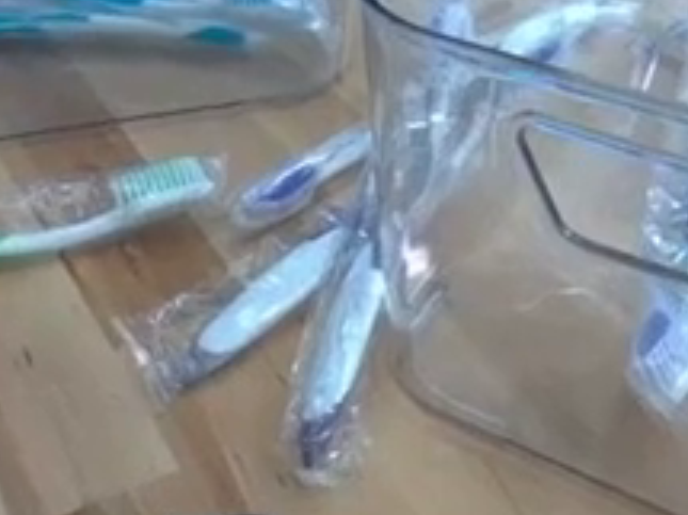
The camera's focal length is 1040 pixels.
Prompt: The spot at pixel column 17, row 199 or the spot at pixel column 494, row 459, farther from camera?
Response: spot at pixel column 17, row 199

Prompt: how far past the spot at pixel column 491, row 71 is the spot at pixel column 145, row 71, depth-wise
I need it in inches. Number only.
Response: 7.8

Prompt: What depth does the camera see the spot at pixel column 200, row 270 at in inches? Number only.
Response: 11.8

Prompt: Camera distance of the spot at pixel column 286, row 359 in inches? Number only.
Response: 10.7

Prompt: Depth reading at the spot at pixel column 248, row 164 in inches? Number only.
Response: 13.6

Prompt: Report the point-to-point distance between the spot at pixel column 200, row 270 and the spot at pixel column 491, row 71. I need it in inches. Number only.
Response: 5.2

